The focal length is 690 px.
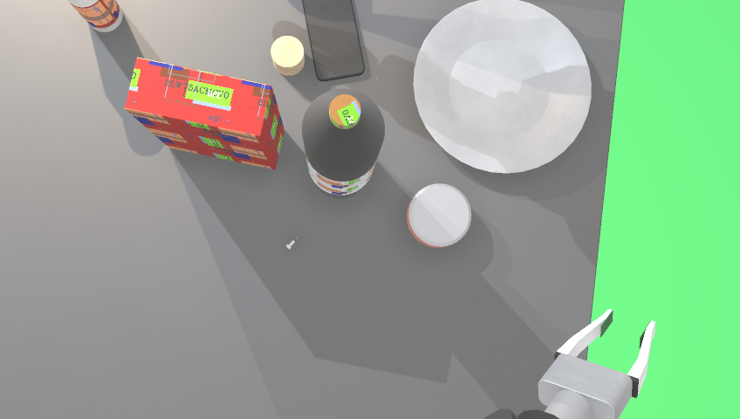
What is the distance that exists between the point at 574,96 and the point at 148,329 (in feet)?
2.19

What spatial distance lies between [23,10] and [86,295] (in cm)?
40.5

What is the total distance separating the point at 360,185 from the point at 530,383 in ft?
1.17

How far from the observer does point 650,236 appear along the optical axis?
1816 mm

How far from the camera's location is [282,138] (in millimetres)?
957

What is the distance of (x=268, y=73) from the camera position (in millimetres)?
971

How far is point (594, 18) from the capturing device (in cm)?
100.8

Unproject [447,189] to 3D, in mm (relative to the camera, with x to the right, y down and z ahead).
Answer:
(104, -26, 931)

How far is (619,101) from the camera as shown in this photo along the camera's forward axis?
1854 mm

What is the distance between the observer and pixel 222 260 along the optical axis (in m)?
0.94

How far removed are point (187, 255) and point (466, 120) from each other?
0.43 m

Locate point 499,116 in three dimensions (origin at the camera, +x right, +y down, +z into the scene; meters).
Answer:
(0.183, -0.131, 0.979)

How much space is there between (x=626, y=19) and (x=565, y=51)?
1035 mm

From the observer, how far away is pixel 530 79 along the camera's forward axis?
0.99m

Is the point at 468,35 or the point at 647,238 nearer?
the point at 468,35

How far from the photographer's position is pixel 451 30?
97.6cm

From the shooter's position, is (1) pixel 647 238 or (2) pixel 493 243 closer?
(2) pixel 493 243

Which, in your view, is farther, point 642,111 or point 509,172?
point 642,111

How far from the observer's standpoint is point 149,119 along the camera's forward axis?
0.77 meters

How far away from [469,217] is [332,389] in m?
0.29

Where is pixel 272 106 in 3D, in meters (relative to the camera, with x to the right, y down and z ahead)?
(-0.112, -0.119, 0.794)
